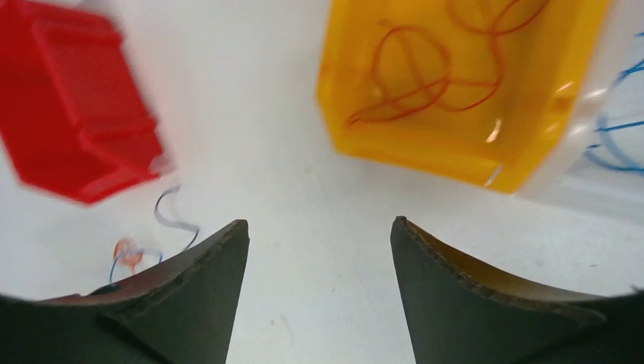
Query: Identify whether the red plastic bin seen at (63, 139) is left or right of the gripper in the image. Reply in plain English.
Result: Aligning the TCP with the red plastic bin seen at (63, 139) requires a shift to the left.
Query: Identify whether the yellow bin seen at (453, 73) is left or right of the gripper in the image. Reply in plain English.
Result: Aligning the TCP with the yellow bin seen at (453, 73) requires a shift to the right.
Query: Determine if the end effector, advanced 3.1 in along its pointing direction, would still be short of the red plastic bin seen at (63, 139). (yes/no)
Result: yes
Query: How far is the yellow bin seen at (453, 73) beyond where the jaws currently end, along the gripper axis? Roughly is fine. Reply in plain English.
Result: The yellow bin seen at (453, 73) lies ahead of the gripper tips, along the gripper axis, by 12 cm.
